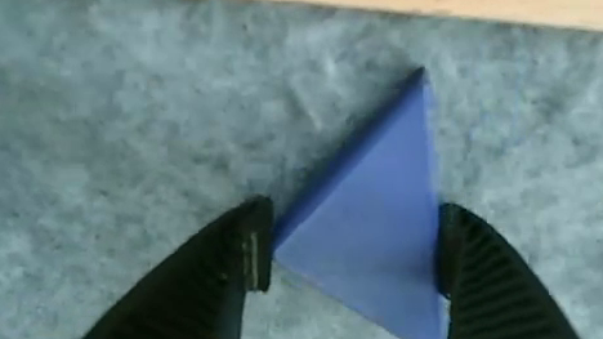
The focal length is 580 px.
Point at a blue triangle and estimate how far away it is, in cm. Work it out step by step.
Location: (357, 235)
Edge pixels: (280, 222), (437, 213)
Size in the image = sqrt((437 - 280)^2 + (222 - 213)^2) = 157 px
True size: about 3.2 cm
Depth = focal length * true size / size in the image = 580 * 3.2 / 157 = 11.8 cm
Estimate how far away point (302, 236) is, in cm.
11.4
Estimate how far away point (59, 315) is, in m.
0.148
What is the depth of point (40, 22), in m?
0.103
